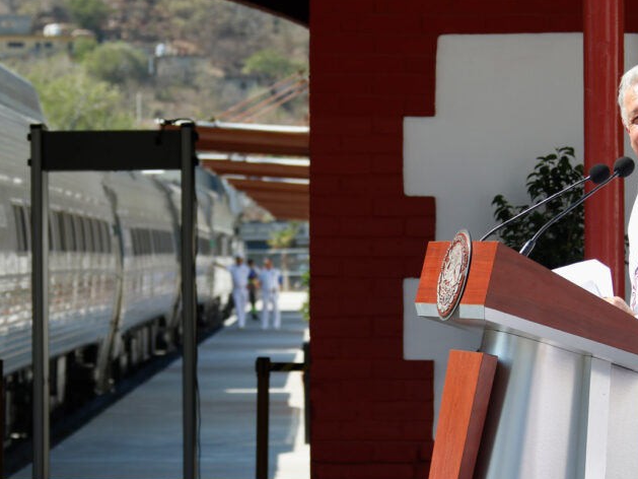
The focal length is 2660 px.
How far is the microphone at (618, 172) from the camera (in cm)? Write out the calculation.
Opposite edges: (524, 255), (632, 159)
True size across the line of sight ≈ 38.2 cm
Size in the image = √((632 − 524)² + (255 − 159)²) = 144 px
Distance = focal length × true size / size in the image = 2660 × 38.2 / 144 = 705.6 cm
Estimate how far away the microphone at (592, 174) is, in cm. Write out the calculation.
Opposite edges: (481, 237), (610, 173)
True size across the line of sight ≈ 38.2 cm
Size in the image = √((610 − 481)² + (237 − 173)²) = 144 px
Distance = focal length × true size / size in the image = 2660 × 38.2 / 144 = 705.6 cm
